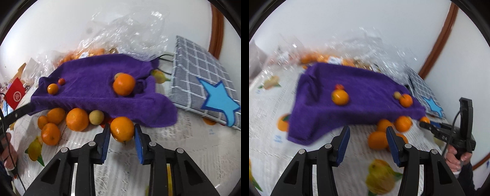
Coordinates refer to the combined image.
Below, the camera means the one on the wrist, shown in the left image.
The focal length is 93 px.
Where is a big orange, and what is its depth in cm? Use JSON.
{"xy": [124, 84], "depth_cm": 15.6}
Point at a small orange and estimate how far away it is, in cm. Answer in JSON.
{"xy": [53, 89], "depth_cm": 19.9}
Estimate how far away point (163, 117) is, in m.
0.124
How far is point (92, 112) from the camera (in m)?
0.140
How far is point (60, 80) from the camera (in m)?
0.232
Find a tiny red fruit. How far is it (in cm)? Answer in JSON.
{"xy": [61, 81], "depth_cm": 23.3}
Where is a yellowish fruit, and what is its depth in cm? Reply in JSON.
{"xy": [96, 117], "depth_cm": 13.7}
